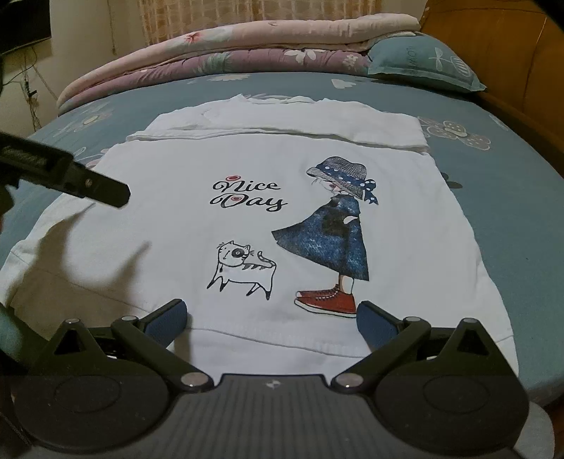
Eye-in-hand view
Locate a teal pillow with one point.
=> (423, 60)
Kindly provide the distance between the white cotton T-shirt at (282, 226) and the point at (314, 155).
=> 0.117 m
